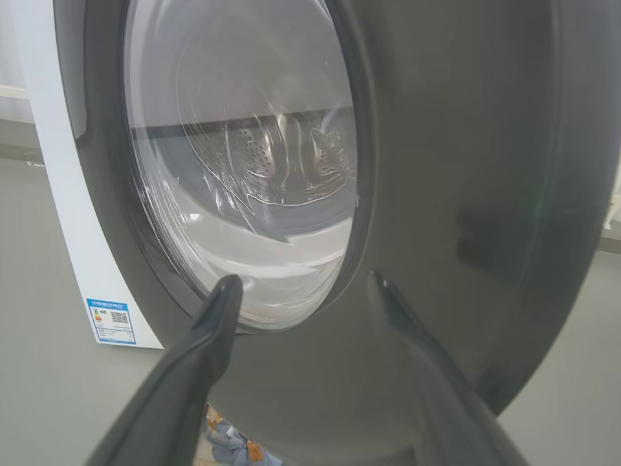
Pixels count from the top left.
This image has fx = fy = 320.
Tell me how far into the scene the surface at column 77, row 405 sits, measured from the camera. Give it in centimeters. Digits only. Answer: 49.5
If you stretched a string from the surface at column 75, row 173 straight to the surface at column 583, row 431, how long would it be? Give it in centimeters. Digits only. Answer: 96.1
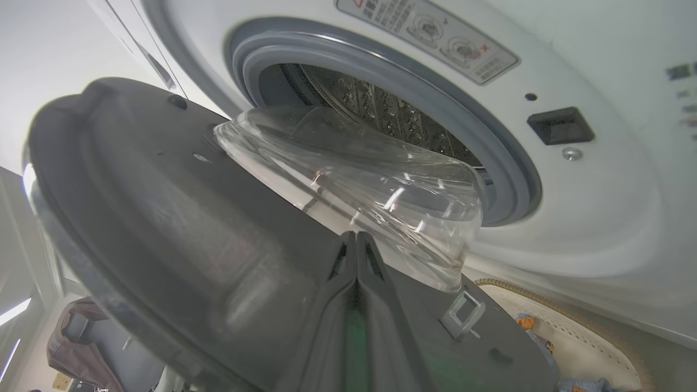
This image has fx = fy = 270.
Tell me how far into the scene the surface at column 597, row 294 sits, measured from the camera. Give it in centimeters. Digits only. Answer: 28.6
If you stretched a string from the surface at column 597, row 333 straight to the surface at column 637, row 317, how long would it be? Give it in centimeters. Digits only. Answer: 4.4
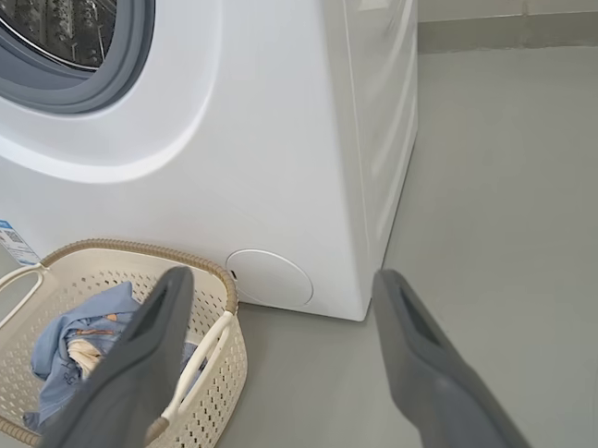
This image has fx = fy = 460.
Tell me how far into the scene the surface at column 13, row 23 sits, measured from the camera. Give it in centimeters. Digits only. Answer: 48.0
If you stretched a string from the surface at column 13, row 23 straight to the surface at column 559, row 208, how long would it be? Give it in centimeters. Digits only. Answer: 69.8
